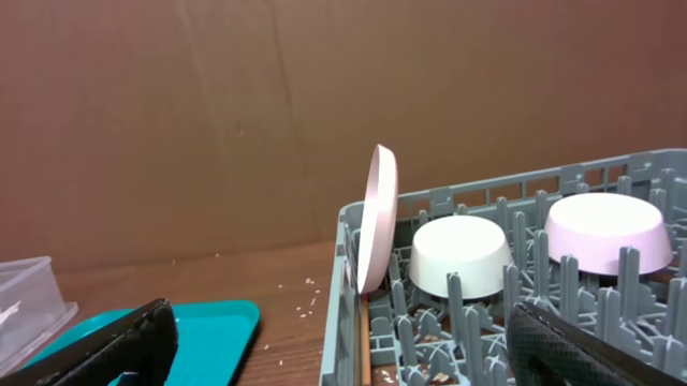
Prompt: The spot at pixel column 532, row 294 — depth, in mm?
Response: 387 millimeters

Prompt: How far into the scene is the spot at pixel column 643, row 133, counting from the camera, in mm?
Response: 544 millimeters

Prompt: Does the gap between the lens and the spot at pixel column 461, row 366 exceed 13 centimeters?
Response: yes

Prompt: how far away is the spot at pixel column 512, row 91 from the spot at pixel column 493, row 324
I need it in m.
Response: 0.372 meters

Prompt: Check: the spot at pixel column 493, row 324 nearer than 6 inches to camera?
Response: no

